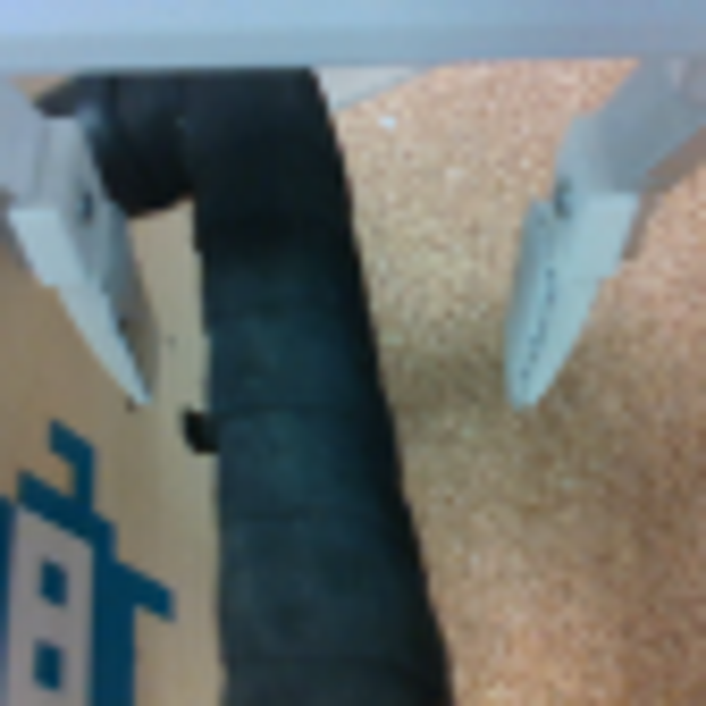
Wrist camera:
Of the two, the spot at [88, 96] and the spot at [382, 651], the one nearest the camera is the spot at [382, 651].
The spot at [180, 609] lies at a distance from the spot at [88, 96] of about 13 cm.
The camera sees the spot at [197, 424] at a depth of 15 cm.
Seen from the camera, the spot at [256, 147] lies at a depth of 17 cm.
